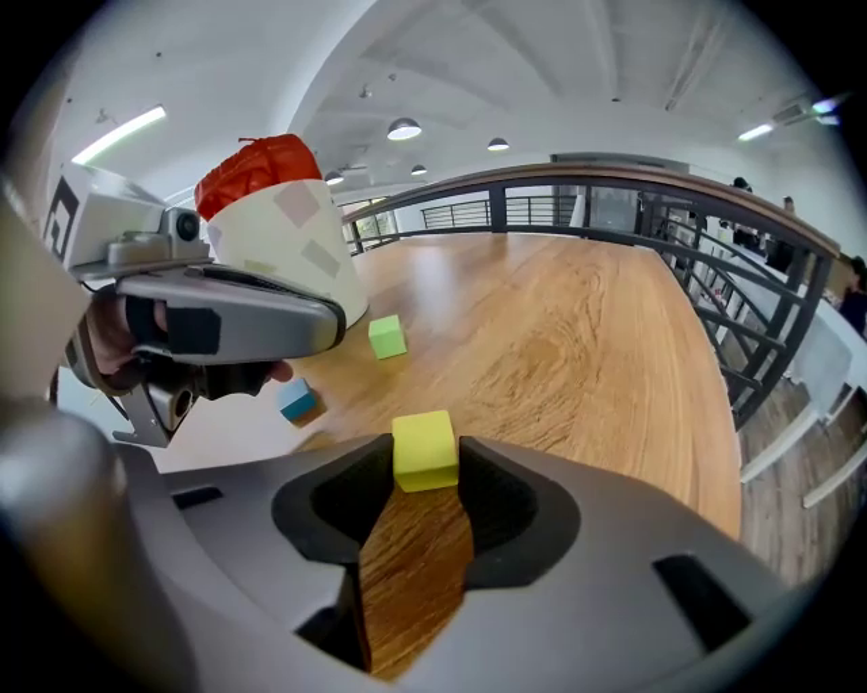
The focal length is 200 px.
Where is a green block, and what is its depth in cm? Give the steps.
Pixel: (386, 336)
Edge pixels: (370, 341), (402, 332)
Size in pixels = √((402 − 370)² + (341 − 332)²) = 33 px
True size ≈ 3.2 cm
Distance = focal length × true size / size in pixels = 200 × 3.2 / 33 = 19.4 cm
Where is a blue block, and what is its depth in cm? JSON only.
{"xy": [295, 398], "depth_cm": 15.9}
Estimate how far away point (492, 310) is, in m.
0.24
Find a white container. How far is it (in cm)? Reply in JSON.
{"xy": [285, 232], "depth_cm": 18.3}
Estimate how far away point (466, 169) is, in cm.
528.9
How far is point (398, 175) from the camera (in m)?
5.51
